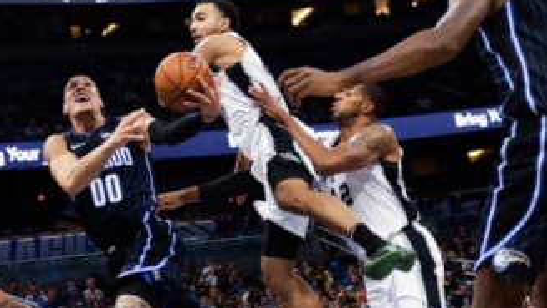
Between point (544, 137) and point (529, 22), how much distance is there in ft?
1.56

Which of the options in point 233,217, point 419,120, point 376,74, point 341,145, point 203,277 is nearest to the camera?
point 376,74

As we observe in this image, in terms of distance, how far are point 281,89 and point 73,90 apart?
243cm

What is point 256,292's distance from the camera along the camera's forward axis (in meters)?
22.7

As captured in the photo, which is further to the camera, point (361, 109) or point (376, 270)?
point (361, 109)

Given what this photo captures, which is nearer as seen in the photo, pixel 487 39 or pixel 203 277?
pixel 487 39

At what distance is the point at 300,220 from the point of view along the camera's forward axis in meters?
6.68

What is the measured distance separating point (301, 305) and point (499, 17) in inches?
102

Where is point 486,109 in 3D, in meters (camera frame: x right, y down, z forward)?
(6.12, -1.28, 34.19)

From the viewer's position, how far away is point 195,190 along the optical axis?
23.8 feet

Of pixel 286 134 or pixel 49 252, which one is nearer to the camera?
pixel 286 134

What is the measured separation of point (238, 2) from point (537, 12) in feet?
110

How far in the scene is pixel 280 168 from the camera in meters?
6.27

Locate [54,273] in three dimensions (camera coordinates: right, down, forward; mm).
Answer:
(-4222, 2302, 21912)

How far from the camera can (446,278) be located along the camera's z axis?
907 inches

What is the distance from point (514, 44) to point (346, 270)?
2109cm

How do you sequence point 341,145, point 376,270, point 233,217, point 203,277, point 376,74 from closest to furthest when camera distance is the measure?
point 376,74, point 376,270, point 341,145, point 203,277, point 233,217

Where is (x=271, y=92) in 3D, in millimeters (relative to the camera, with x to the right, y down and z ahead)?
(-11, -322, 6109)

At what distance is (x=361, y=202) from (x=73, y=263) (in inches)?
620

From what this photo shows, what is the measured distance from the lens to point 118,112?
31849mm

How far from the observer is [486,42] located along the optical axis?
15.7ft

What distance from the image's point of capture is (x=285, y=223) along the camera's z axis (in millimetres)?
6713

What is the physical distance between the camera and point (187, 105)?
610 cm
